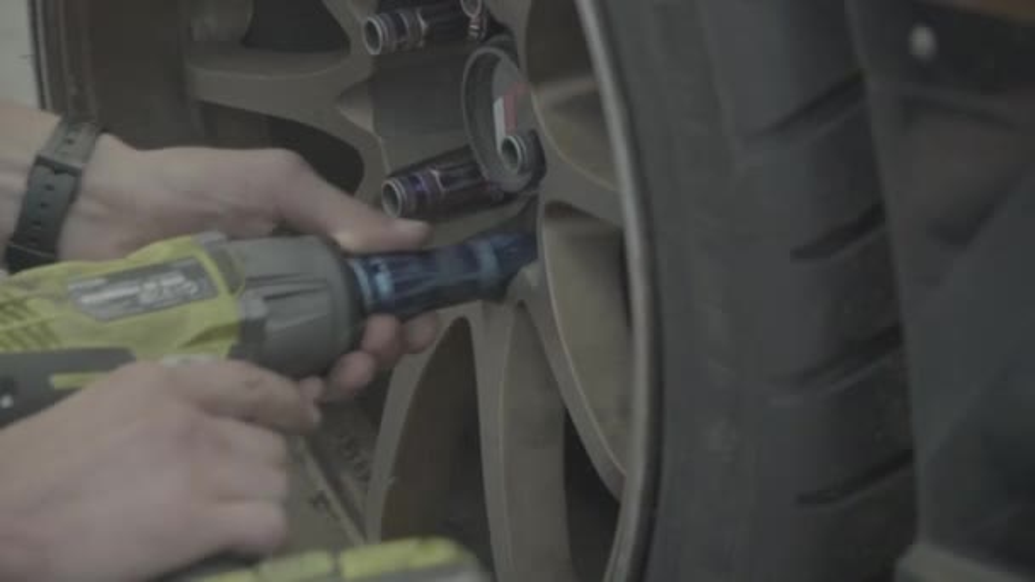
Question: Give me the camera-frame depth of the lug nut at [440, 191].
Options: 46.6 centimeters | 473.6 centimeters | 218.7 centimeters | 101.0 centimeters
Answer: 101.0 centimeters

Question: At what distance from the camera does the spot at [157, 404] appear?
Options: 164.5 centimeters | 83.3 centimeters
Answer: 83.3 centimeters

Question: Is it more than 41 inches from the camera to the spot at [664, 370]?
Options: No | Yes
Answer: No

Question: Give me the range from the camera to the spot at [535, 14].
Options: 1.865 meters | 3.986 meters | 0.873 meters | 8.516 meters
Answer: 0.873 meters

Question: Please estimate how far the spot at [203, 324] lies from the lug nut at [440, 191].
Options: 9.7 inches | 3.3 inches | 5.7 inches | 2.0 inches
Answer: 5.7 inches

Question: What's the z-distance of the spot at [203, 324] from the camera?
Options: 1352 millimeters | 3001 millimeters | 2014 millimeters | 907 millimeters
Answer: 907 millimeters

